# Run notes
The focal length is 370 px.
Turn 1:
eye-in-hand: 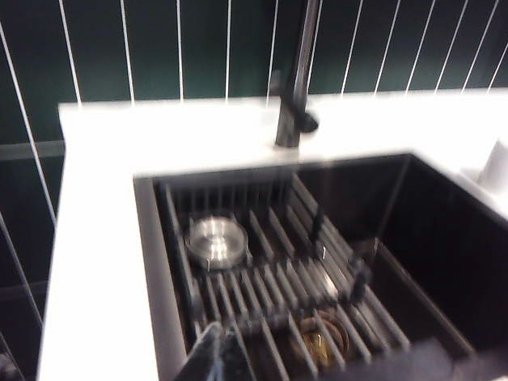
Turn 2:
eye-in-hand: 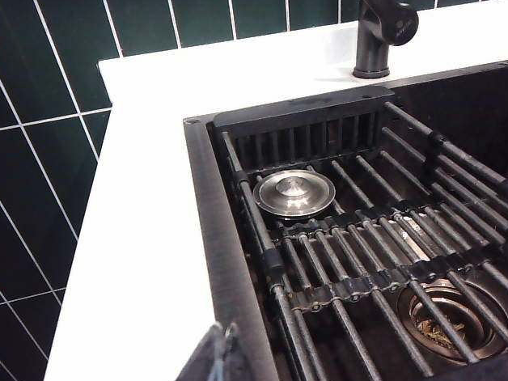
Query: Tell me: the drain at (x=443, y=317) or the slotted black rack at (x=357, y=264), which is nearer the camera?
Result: the drain
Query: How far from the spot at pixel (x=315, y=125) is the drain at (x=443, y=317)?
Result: 9.6 inches
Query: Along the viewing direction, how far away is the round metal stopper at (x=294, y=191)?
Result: 14.8 inches
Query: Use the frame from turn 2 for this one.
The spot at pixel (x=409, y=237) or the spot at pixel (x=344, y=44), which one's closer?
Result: the spot at pixel (x=409, y=237)
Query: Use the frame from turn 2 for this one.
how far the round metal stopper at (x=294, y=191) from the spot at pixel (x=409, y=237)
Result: 4.6 inches
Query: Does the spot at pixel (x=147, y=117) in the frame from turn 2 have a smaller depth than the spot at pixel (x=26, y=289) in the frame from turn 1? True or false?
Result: true
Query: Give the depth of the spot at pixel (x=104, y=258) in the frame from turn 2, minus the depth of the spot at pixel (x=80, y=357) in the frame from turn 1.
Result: -1.9 inches
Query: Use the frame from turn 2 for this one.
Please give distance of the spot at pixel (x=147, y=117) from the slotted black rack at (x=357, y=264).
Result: 12.0 inches
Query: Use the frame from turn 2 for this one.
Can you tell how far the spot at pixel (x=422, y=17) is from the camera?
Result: 21.6 inches
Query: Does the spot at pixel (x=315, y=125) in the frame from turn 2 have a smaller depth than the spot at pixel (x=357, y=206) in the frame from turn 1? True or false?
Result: true
